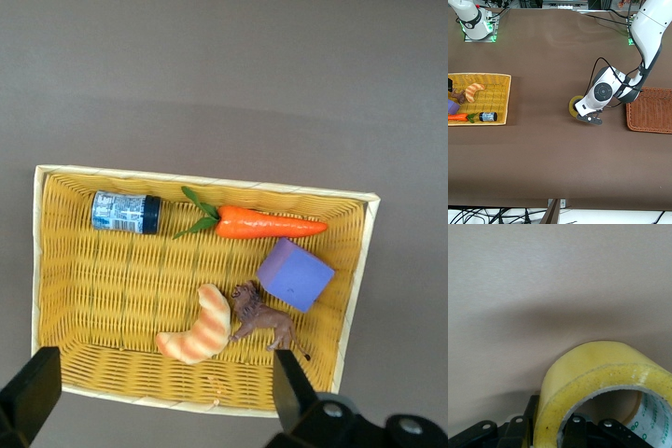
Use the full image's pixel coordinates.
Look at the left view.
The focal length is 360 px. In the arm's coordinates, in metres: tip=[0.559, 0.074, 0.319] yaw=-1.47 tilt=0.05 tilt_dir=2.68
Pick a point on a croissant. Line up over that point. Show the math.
Croissant: pixel (197, 327)
Spot straight below the gripper: (190, 233)
Gap right in the image: about 0.008 m
Gap up in the image: about -0.122 m
Image right, in the arm's axes = (cos(yaw), sin(yaw)) = (cos(-1.47), sin(-1.47)) = (0.101, -0.995)
Image up, in the arm's axes = (-sin(yaw), cos(yaw)) = (0.995, 0.101)
Move = gap right * image right + gap up * image up = 0.008 * (0.101, -0.995) + (-0.122) * (0.995, 0.101) = (-0.121, -0.020) m
Goal = tip + move = (0.559, 0.074) + (-0.121, -0.020) = (0.438, 0.054) m
Distance to move = sqrt((-0.121)^2 + (-0.020)^2) = 0.123 m
Lined up already (within 0.02 m)? 0.123 >= 0.02, so no
